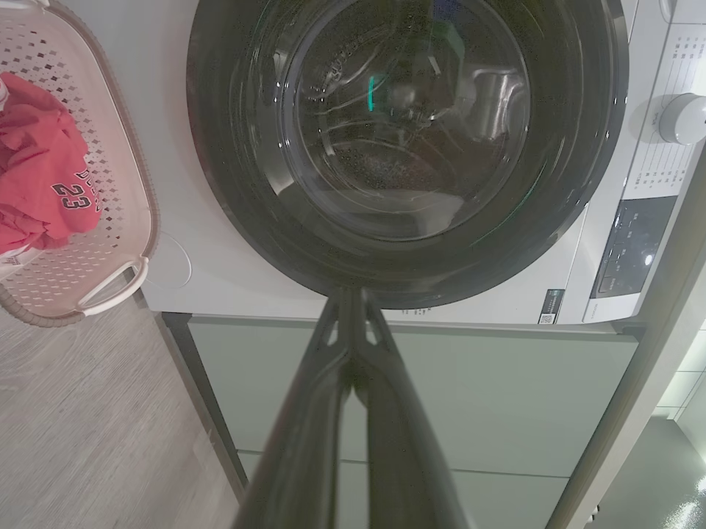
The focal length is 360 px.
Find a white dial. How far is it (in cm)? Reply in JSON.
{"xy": [687, 118], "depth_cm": 40.1}
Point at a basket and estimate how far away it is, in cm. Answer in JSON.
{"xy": [43, 46], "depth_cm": 37.2}
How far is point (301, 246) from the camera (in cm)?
50.9
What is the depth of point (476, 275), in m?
0.502
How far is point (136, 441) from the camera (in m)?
0.678
